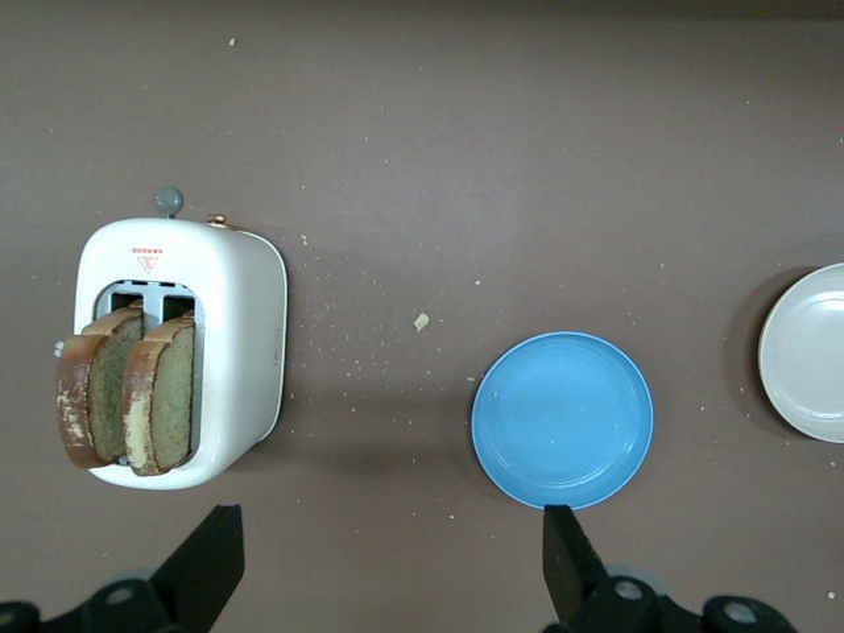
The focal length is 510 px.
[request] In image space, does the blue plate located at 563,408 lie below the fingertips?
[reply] No.
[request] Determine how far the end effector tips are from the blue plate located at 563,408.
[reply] 0.435 m, roughly.
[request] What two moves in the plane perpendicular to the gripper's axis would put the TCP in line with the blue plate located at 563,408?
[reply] Go 0.162 m to the right and 0.068 m down.
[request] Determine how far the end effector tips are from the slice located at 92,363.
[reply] 0.279 m, roughly.
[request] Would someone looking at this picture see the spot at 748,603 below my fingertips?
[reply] Yes.
